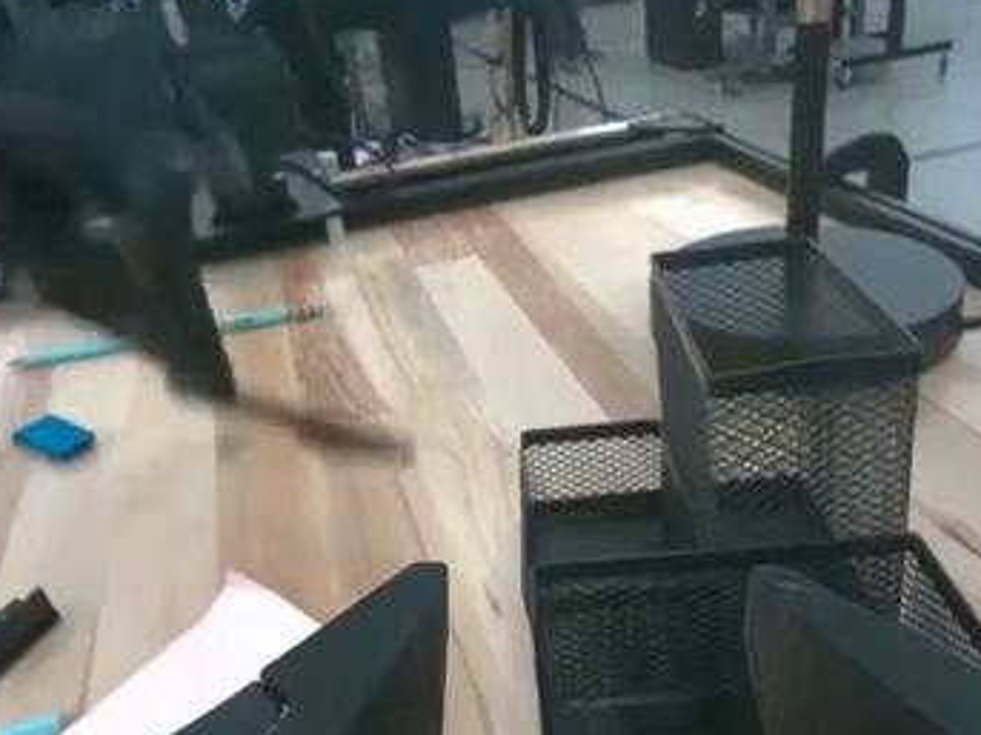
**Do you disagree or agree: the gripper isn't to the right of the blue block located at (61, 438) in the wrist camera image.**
Disagree.

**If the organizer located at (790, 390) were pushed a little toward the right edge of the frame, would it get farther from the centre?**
Yes.

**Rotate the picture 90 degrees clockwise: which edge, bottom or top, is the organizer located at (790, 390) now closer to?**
Bottom.

